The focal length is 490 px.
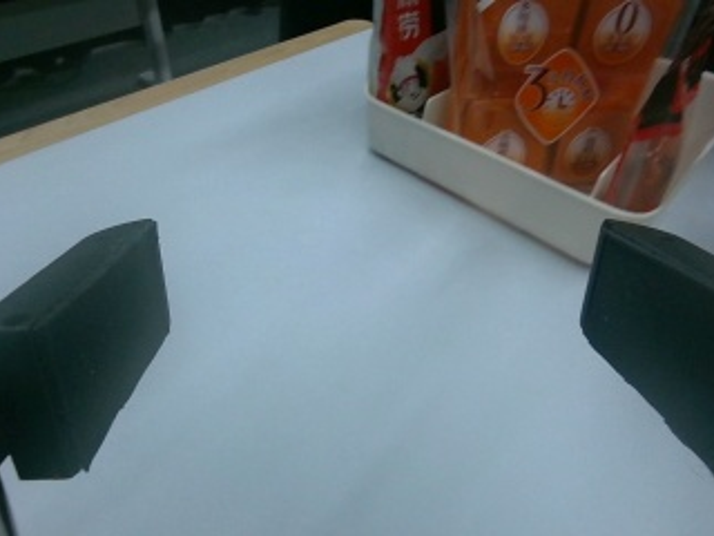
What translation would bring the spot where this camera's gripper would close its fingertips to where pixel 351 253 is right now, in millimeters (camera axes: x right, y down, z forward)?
(-6, -5, 209)

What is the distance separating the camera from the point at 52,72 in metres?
1.92

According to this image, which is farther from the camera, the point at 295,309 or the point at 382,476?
the point at 295,309

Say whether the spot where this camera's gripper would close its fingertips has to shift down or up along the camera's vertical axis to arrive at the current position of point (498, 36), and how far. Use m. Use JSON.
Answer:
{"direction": "up", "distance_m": 0.139}

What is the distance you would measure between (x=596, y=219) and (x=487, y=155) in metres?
0.08

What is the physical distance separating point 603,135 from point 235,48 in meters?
2.18

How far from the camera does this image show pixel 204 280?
0.29 meters

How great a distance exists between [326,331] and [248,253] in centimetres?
8.0

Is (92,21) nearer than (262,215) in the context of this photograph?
No

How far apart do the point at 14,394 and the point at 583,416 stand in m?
0.25

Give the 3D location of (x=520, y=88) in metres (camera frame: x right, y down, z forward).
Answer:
(0.108, -0.119, 0.322)

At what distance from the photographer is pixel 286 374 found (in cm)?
24.8

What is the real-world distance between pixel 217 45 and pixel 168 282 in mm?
2222

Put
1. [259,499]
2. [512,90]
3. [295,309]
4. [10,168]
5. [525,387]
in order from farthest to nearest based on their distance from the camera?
[10,168]
[512,90]
[295,309]
[525,387]
[259,499]

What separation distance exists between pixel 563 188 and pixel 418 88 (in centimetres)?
13.6

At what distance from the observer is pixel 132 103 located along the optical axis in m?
0.45

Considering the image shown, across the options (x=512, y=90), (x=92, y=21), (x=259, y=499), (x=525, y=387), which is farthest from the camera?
(x=92, y=21)

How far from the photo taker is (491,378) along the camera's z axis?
0.26 metres

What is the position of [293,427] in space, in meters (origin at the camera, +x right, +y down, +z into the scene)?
(-0.030, 0.076, 0.228)

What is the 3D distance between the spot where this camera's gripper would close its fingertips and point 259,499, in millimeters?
147

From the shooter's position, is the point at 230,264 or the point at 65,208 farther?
the point at 65,208

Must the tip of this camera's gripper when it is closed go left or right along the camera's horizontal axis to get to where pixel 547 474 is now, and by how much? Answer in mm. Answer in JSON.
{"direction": "right", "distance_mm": 84}

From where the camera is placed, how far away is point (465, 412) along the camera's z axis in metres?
0.24

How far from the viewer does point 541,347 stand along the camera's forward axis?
10.72 inches

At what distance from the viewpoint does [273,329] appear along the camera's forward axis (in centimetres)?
26.9

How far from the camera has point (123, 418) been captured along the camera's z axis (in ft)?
0.74

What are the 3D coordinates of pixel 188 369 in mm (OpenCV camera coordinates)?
(-87, 52, 246)
